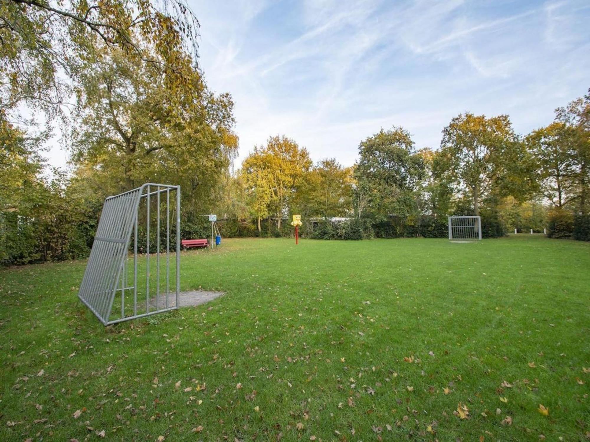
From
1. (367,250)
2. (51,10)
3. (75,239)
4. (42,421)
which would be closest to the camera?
(42,421)

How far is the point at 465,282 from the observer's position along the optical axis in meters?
6.80

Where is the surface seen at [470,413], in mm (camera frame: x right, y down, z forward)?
(1499, 1650, 2342)

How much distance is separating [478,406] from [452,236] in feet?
81.6

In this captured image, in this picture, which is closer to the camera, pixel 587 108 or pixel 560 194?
pixel 587 108

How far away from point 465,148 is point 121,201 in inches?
1067

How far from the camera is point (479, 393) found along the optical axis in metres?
2.59

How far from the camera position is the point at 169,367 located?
3.14 meters

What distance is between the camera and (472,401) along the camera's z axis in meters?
2.49

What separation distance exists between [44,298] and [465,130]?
92.4ft

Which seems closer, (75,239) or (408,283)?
(408,283)

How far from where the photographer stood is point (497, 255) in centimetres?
1162

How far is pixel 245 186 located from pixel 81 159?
538 inches

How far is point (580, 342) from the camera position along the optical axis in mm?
3543

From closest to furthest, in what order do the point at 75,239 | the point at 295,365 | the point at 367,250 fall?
the point at 295,365
the point at 75,239
the point at 367,250

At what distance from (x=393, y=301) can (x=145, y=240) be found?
13.6 meters

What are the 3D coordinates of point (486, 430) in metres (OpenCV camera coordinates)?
(1.51, 1.65, 2.16)

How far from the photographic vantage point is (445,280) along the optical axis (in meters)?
7.14

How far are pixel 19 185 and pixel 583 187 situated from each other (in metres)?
31.7

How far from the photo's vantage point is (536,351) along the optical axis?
331 cm

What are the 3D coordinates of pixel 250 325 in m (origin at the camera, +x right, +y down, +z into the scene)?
(-0.70, 1.66, 4.34)

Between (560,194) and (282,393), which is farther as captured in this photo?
(560,194)

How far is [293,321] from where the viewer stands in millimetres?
4496
